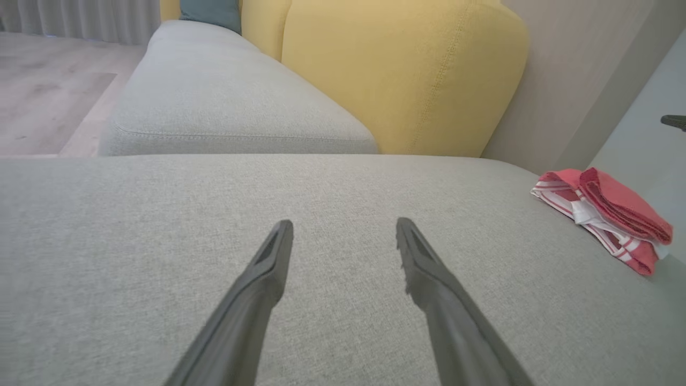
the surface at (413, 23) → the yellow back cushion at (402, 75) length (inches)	4
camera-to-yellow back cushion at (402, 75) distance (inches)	25
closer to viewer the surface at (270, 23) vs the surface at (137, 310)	surface at (137, 310)
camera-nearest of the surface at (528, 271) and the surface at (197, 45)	surface at (528, 271)
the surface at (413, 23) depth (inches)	23
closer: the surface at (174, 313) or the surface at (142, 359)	surface at (142, 359)
